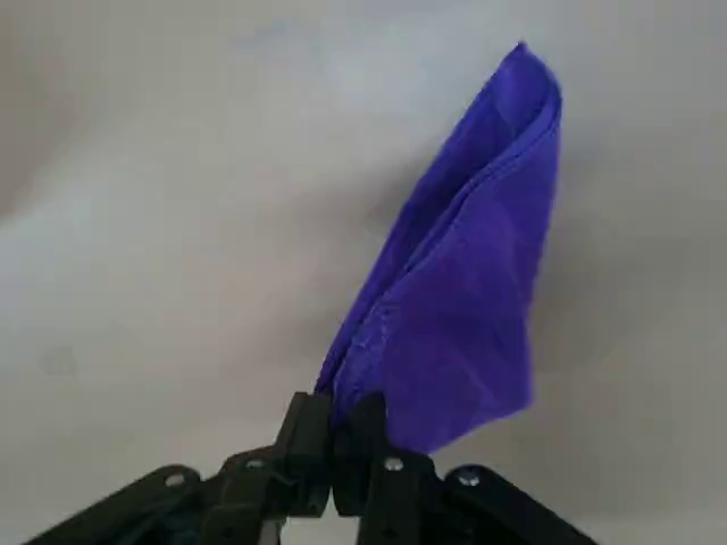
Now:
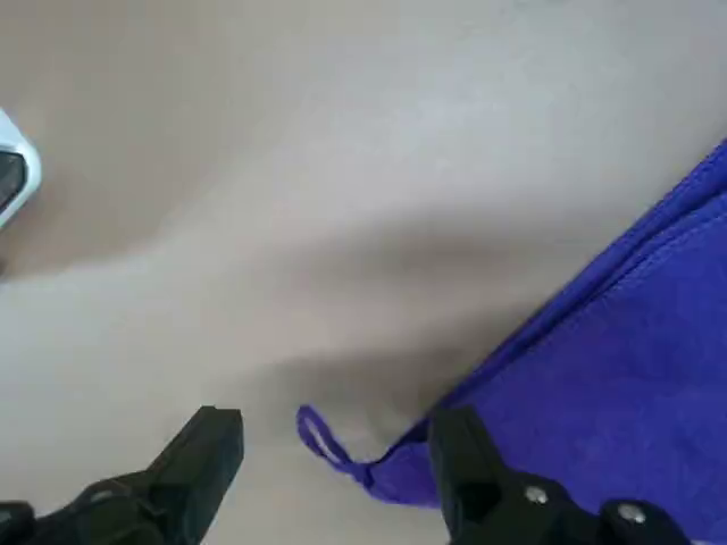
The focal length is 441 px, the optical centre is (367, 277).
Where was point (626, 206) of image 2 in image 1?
[334, 188]
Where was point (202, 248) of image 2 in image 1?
[47, 223]
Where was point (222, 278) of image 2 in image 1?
[65, 246]
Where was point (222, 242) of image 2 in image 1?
[61, 218]
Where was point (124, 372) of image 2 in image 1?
[4, 319]
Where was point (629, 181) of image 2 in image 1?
[334, 170]
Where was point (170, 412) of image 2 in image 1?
[45, 347]
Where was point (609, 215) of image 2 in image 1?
[323, 195]
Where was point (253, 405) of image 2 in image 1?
[104, 339]
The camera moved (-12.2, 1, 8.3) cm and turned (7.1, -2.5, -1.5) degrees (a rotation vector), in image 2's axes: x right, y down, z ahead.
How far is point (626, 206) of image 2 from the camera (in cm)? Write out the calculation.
Same point in image 1: (334, 188)
Lens distortion: small
Without the rotation = (334, 188) rotated by (-7.1, 2.5, 1.5) degrees = (355, 243)
Parallax in x = 355 - 626 = -271 px
Pixels from centre = 355 - 367 = -12 px
Depth = (focal length · move right - pixels from centre · move ahead) / parallax = (441 · (-12.2) - (-12) · 8.3) / (-271) = (-5380.2 - (-99.6)) / (-271) = -5280.6 / (-271) = 19.5 cm
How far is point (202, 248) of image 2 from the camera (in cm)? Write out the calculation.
Same point in image 1: (47, 223)
Lens distortion: small
Without the rotation = (47, 223) rotated by (-7.1, 2.5, 1.5) degrees = (79, 271)
Parallax in x = 79 - 202 = -123 px
Pixels from centre = 79 - 367 = -288 px
Depth = (focal length · move right - pixels from centre · move ahead) / parallax = (441 · (-12.2) - (-288) · 8.3) / (-123) = (-5380.2 - (-2390.4)) / (-123) = -2989.8 / (-123) = 24.3 cm
